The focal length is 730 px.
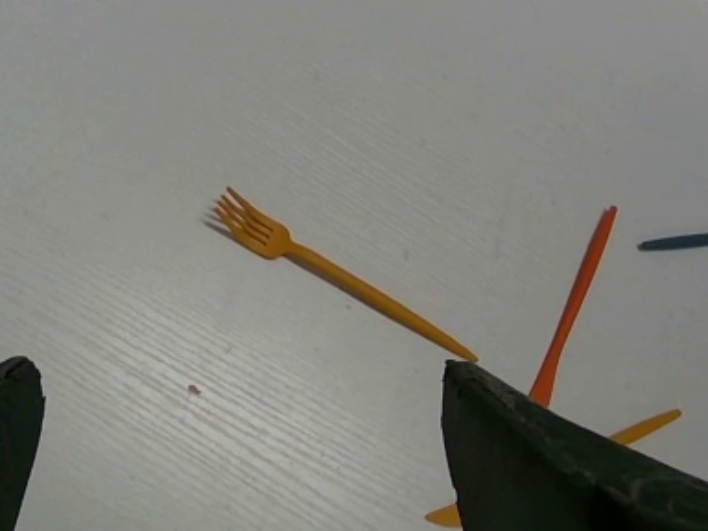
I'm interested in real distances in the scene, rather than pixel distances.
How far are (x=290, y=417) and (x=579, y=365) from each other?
0.628 ft

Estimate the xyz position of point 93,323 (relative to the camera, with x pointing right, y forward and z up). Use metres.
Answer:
(-0.135, 0.360, -0.030)

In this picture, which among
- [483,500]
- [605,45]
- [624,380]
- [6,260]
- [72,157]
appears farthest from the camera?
[605,45]

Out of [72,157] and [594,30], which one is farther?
[594,30]

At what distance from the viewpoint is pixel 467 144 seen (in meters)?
0.49

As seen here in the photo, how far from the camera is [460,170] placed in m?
0.48

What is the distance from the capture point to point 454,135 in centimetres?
48.6

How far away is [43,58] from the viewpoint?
39.7 centimetres

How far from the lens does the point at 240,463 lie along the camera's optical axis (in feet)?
1.20

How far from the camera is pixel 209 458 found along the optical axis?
1.184ft

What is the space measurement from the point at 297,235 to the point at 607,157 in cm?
24.1

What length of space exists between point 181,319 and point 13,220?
0.335ft

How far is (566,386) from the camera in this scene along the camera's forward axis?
17.95 inches

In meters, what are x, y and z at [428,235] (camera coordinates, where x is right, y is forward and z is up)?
(0.044, 0.454, 0.018)

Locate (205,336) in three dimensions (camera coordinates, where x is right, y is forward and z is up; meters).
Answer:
(-0.080, 0.380, -0.038)

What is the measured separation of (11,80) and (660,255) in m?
0.43

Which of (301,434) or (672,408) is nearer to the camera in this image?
(301,434)

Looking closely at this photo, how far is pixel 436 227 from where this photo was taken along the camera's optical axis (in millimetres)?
457

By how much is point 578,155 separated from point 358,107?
0.16 meters

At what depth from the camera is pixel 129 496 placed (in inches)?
13.40

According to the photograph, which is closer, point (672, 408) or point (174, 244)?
point (174, 244)

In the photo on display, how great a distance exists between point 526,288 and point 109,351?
0.845ft

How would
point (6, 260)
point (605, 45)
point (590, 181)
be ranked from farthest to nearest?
point (605, 45) → point (590, 181) → point (6, 260)
